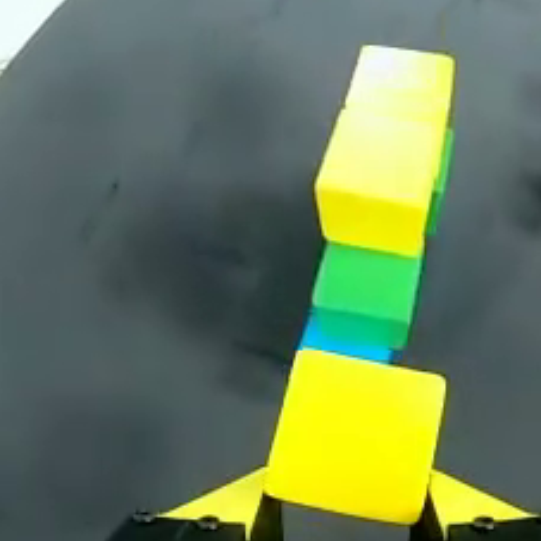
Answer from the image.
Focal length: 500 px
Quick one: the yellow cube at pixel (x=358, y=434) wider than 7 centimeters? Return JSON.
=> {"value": false}
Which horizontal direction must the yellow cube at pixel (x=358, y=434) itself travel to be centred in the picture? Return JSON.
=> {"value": "left"}
